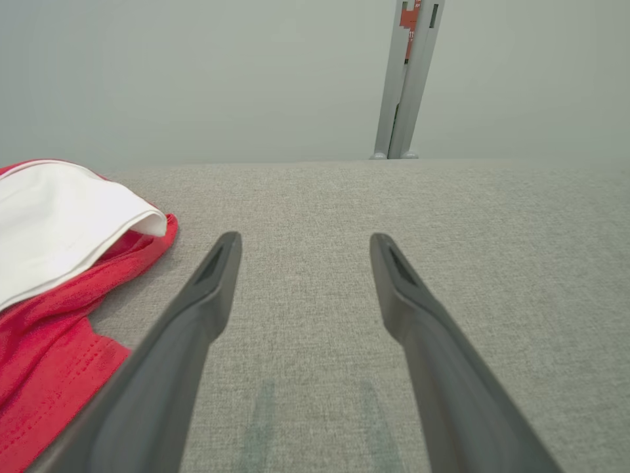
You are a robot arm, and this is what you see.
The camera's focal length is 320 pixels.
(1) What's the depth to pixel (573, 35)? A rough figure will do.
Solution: 56 cm.
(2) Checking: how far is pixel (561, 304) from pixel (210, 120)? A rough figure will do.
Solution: 56 cm.
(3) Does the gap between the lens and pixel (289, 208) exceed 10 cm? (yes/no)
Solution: Yes.
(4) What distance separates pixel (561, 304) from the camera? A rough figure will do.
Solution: 20 cm.
